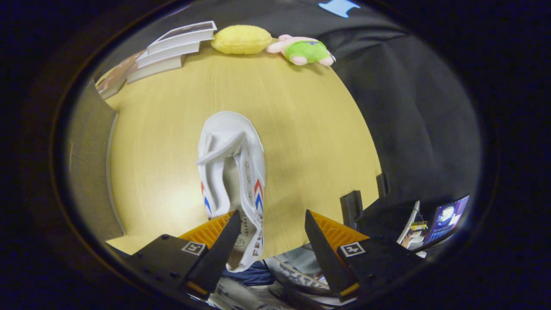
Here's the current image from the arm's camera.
camera range to point x=332, y=79 ... 0.40 meters
camera range to point x=283, y=58 ... 0.33 meters
camera range to point x=257, y=107 ... 0.25 meters
camera range to point x=305, y=168 ... 0.27 meters
camera range to point x=336, y=181 ... 0.29 meters
camera range to point x=283, y=129 ... 0.27 meters
